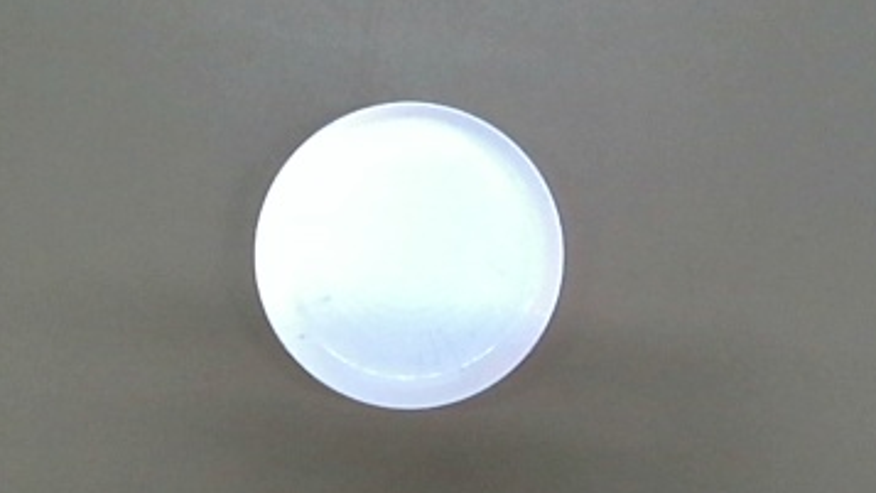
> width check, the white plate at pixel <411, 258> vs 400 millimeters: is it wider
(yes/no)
No
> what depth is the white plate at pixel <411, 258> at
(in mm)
About 579 millimeters
